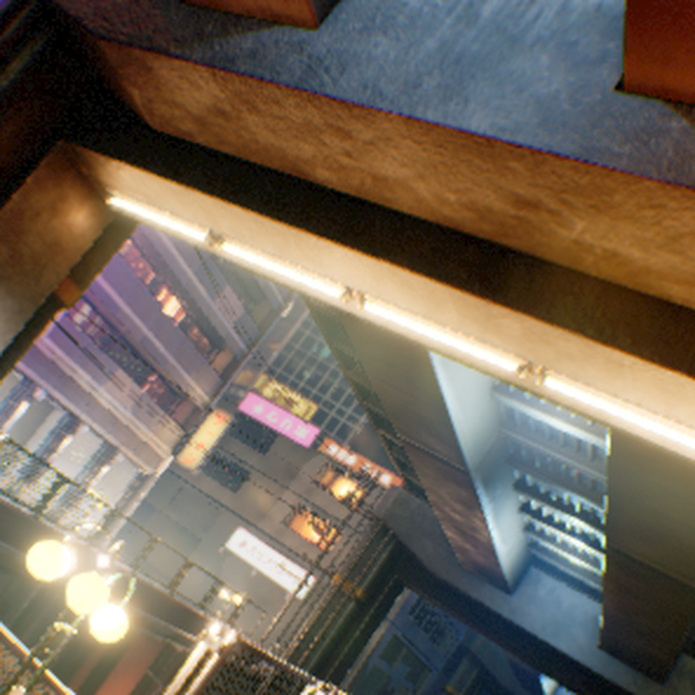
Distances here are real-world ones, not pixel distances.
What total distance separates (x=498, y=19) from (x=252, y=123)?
2907mm

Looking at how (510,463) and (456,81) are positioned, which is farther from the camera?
(510,463)

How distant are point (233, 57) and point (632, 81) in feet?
13.7

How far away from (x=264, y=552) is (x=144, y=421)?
13.1 metres

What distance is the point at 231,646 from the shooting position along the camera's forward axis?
16.9 ft

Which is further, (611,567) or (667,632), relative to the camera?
(667,632)

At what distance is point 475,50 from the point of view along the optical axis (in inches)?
299

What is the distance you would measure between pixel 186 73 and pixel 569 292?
499cm

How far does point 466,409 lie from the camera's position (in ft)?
52.2

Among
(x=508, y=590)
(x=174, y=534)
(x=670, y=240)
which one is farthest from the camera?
(x=174, y=534)

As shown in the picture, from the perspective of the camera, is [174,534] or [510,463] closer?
[510,463]

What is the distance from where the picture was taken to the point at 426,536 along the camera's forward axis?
91.6 ft

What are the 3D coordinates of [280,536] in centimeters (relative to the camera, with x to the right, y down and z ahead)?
(-401, 1130, 4292)

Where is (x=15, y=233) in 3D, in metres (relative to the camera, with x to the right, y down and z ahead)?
(-4.93, -1.60, 11.25)

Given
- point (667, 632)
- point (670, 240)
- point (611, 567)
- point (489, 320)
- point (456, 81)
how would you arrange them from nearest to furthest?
point (670, 240) → point (456, 81) → point (489, 320) → point (611, 567) → point (667, 632)

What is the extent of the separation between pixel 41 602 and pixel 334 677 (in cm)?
1438

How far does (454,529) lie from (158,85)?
56.0ft

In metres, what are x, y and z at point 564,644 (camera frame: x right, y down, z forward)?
(7.30, 10.10, 24.46)

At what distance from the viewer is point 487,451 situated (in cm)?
1799

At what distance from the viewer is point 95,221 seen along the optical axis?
12314 millimetres

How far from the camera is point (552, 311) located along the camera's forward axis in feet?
24.5

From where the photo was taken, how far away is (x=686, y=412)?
7.17 metres

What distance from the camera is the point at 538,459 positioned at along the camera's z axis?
1881 cm
